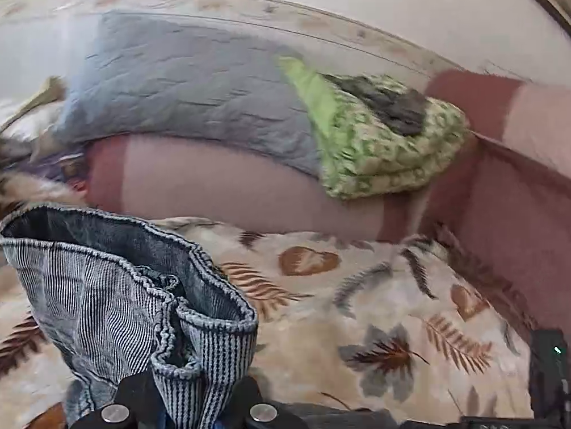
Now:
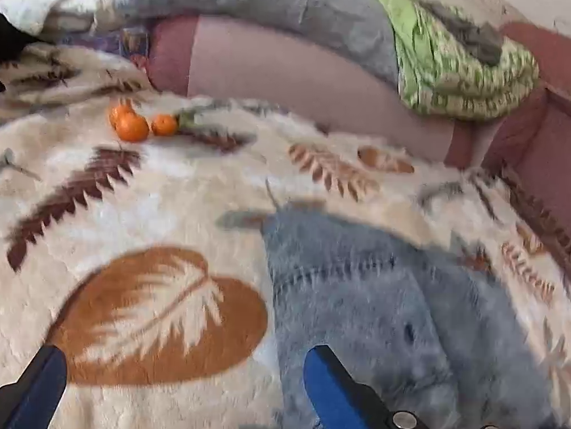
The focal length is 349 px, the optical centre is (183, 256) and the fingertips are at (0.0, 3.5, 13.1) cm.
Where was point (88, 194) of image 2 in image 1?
[28, 348]
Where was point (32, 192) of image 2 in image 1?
out of view
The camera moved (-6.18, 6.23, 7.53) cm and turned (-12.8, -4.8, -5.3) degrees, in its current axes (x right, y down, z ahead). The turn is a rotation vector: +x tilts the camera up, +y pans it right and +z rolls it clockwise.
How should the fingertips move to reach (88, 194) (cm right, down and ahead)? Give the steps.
Match in image 1: (28, 348)
Lens distortion: too large to triangulate
Estimated depth ≈ 31.0 cm
Right of the camera ≈ -8.7 cm
Down from the camera ≈ -5.7 cm
Offset = (right, down, depth) - fingertips = (-8.7, -5.7, 31.0) - (0.0, 3.5, 13.1) = (-8.7, -9.2, 17.9) cm
Between the fingers? no
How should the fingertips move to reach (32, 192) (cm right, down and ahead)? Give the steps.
Match in image 1: out of view, so can't triangulate
Estimated depth ≈ 29.5 cm
Right of the camera ≈ -13.8 cm
Down from the camera ≈ -5.9 cm
Offset = (right, down, depth) - fingertips = (-13.8, -5.9, 29.5) - (0.0, 3.5, 13.1) = (-13.8, -9.4, 16.4) cm
Between the fingers? no
